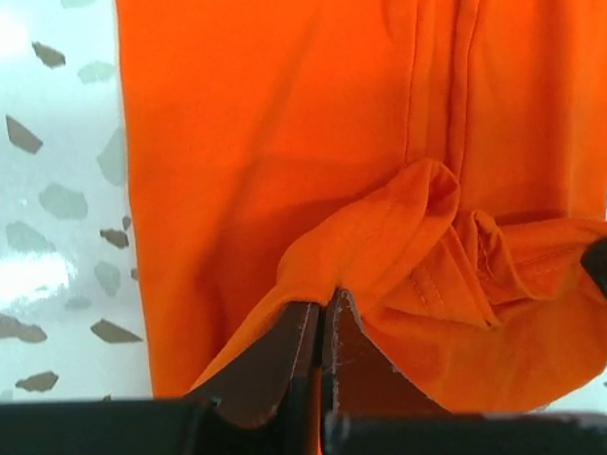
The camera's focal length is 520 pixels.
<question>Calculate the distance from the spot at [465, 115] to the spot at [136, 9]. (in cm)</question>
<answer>approx. 12.8 centimetres</answer>
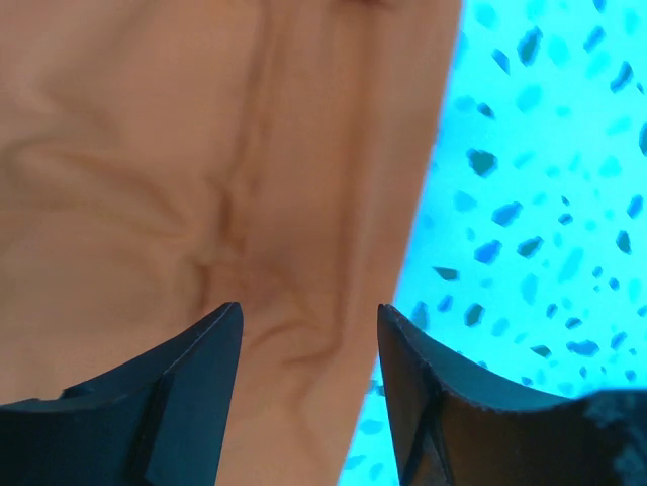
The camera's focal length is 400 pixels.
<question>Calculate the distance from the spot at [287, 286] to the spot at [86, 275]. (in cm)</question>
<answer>approx. 9.7 centimetres</answer>
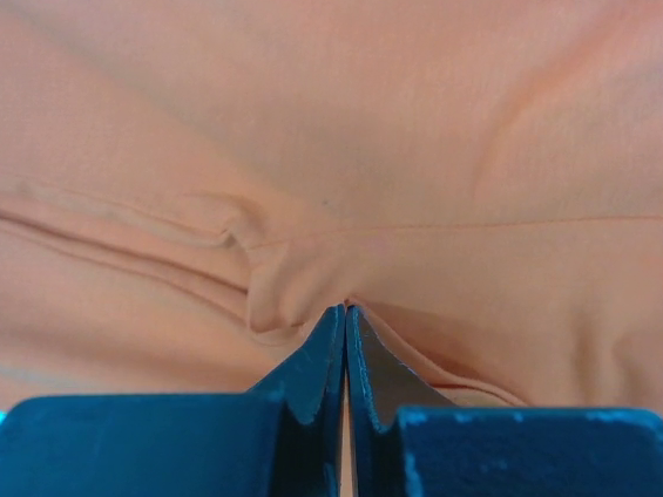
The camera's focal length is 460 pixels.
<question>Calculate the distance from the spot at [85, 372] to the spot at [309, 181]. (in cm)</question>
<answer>approx. 13.8 centimetres</answer>
